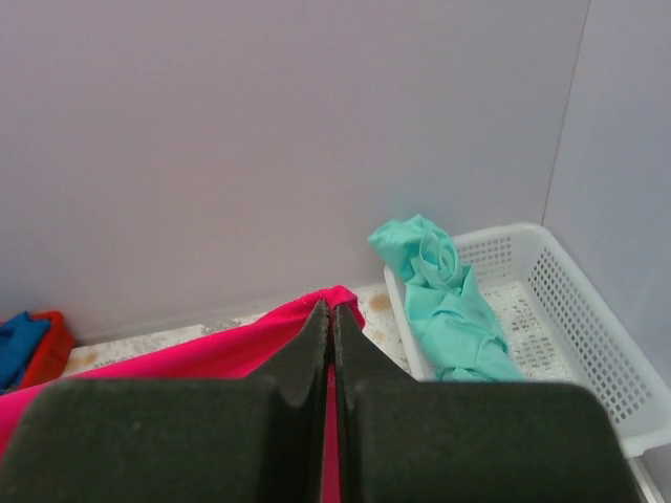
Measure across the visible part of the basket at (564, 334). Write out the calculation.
Physical size: about 35.2 cm
Edges: (482, 230), (648, 448)
Size in pixels = sqrt((648 - 482)^2 + (448 - 230)^2) = 274 px
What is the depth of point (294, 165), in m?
0.60
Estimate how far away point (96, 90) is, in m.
0.51
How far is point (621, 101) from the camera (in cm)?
45.0
